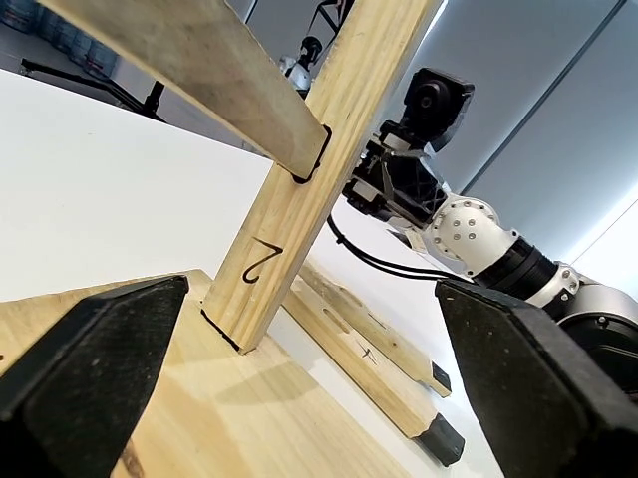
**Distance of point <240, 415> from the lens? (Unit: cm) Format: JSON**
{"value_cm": 14.0}

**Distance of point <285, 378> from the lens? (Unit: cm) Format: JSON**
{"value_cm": 17.6}

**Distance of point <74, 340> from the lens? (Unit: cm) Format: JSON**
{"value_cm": 5.6}

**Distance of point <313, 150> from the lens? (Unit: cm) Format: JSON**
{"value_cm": 16.6}

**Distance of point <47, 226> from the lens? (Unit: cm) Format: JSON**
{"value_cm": 19.6}

